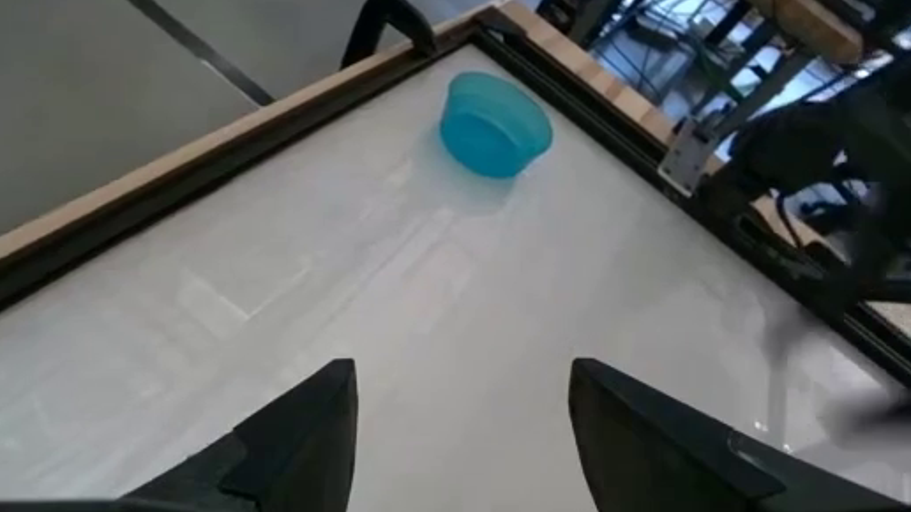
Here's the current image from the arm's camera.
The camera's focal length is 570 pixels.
> Does the teal bowl measure less than 8 centimeters from side to side? True or false?
False
